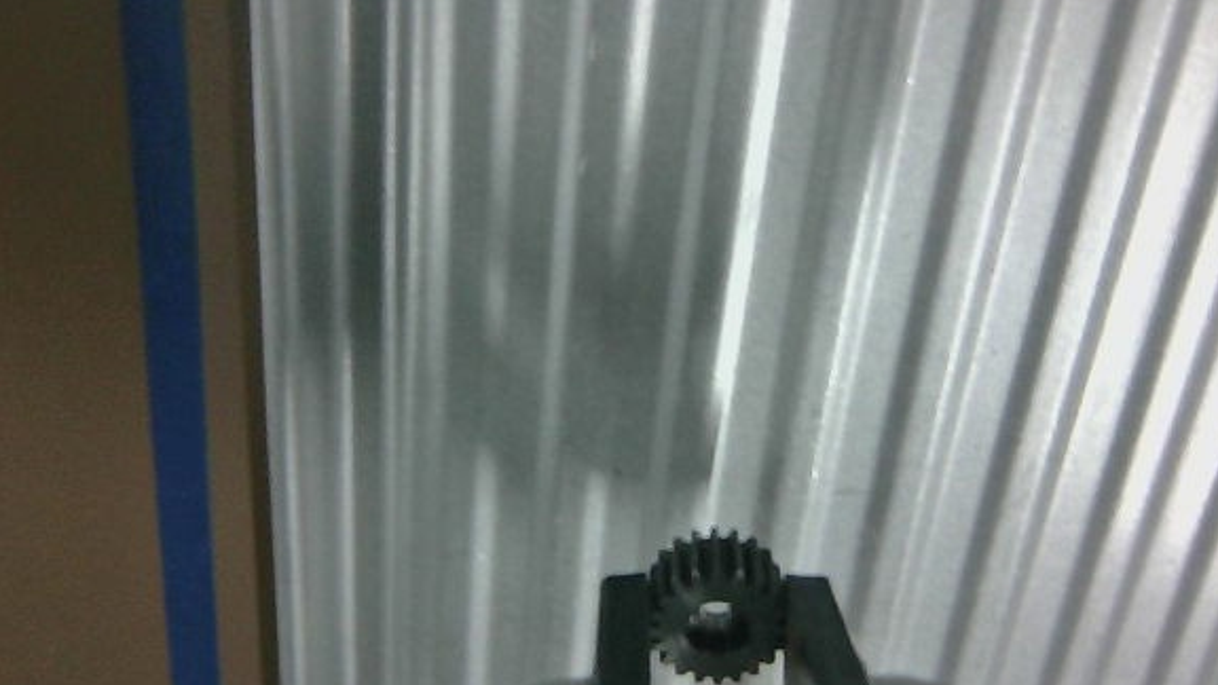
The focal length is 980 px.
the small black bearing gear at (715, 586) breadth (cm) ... 2.0
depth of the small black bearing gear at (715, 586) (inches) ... 5.7
